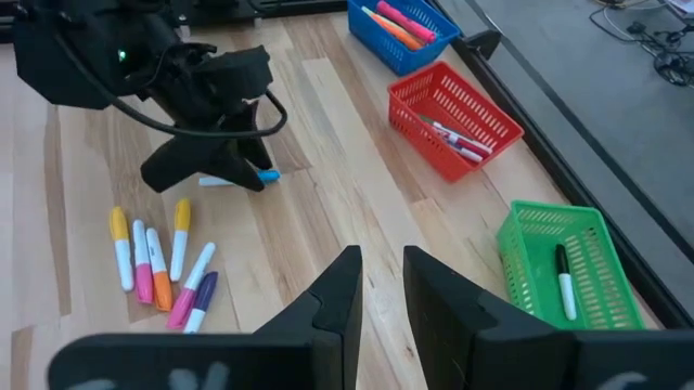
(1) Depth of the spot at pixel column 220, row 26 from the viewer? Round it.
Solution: 0.53 m
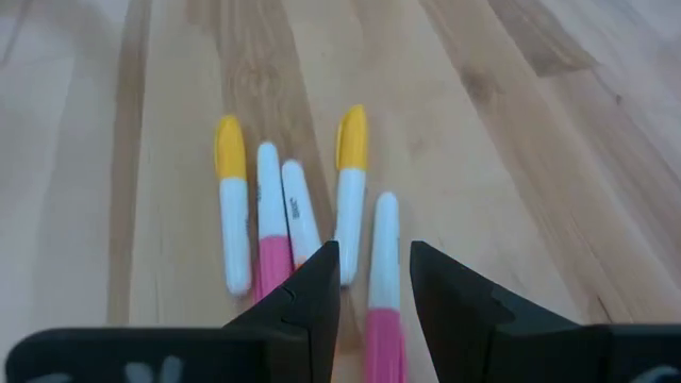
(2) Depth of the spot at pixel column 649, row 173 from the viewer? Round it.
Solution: 0.16 m
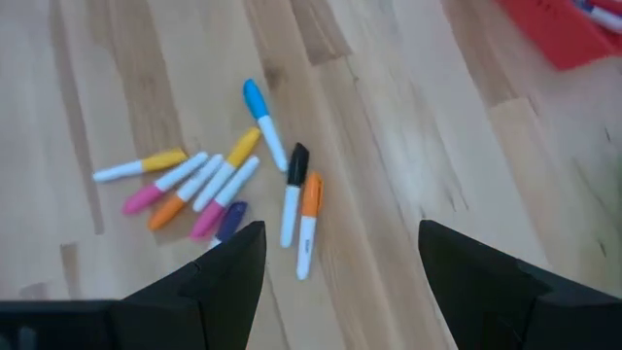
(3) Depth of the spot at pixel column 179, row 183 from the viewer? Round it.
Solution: 0.28 m
